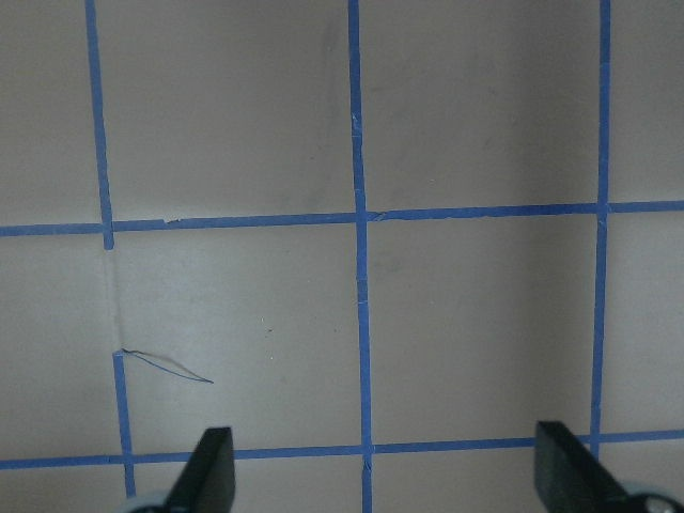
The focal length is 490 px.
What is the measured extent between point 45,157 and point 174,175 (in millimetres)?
123

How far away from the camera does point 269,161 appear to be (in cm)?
47.5

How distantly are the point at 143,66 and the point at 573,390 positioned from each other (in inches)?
20.93

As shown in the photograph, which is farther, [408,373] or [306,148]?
[408,373]

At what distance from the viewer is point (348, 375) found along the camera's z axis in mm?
503

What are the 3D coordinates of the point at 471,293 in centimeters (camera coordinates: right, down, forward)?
(12.4, 4.0, 49.6)

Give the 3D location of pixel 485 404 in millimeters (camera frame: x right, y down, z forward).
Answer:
(142, 157, 510)

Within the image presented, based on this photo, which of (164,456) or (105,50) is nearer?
(105,50)

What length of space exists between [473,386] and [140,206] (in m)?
0.38

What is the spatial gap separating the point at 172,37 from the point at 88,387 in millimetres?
352

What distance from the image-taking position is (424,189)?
18.96 inches

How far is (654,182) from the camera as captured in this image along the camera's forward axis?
1.593 ft

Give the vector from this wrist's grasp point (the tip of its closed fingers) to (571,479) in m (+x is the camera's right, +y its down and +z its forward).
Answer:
(0.044, -0.004, -0.037)

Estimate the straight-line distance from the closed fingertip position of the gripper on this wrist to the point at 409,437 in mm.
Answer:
381

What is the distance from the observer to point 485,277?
0.49m

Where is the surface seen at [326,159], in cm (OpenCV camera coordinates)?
(-2.1, -9.0, 47.6)

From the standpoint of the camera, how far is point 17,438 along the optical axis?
1.649 ft

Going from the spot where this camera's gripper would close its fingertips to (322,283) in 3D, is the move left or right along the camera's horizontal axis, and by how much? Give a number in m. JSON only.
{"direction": "left", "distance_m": 0.037}

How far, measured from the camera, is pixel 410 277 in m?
0.49

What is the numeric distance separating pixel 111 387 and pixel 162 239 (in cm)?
16.1

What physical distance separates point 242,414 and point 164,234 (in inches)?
7.78

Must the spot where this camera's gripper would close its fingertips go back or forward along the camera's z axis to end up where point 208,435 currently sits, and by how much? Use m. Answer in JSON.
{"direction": "back", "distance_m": 0.022}

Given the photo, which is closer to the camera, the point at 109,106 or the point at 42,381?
the point at 109,106

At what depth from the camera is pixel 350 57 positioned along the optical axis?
464mm

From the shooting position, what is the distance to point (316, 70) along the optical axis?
46.5cm
